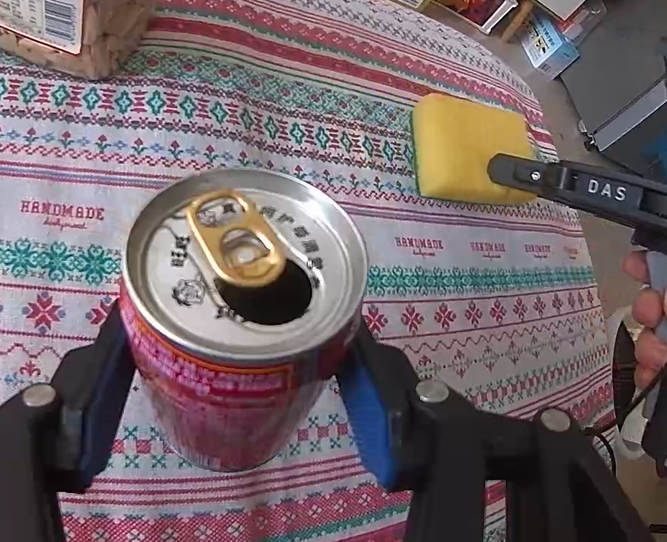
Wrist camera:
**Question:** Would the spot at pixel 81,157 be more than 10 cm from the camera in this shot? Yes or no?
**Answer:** Yes.

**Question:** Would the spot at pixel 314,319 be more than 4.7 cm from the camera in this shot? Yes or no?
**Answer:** Yes.

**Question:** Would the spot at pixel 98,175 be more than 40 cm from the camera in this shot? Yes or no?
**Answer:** No.

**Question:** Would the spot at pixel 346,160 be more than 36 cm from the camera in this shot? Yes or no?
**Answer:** No.

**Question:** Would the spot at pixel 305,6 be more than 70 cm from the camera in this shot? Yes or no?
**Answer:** No.

